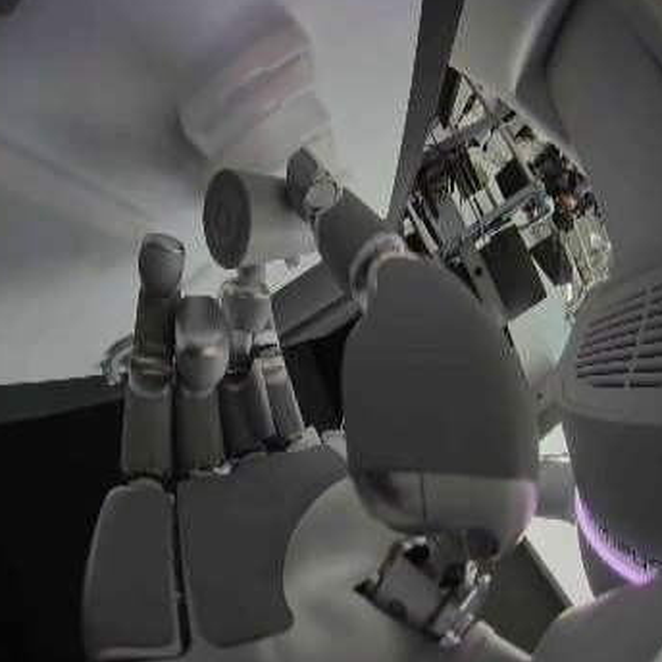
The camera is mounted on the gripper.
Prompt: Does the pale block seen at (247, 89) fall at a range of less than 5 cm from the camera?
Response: Nope

